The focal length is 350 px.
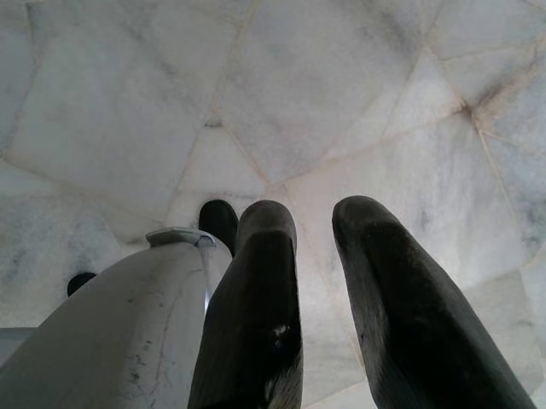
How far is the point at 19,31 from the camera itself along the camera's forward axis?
0.600 metres

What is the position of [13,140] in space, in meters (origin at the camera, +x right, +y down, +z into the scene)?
(-0.467, -0.109, 0.610)

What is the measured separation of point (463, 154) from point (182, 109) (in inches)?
20.64

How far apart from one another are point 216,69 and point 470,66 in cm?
46.4

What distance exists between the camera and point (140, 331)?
0.137 meters

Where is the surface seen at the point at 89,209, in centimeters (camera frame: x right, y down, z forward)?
(-33.5, 1.5, 61.9)

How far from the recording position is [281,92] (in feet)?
2.020

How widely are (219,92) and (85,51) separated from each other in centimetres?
24.8

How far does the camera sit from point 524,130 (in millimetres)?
641

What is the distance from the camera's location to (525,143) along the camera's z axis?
0.643 m

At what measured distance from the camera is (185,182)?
2.034ft

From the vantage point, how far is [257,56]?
2.001 ft

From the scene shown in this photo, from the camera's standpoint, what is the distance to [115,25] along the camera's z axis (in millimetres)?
603

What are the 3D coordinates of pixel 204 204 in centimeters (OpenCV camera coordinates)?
(-12.6, 0.5, 62.4)

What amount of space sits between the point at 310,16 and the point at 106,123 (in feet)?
1.352

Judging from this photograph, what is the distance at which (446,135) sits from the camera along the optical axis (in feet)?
2.083

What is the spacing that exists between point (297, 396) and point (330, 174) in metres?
0.575

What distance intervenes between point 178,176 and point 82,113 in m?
0.205
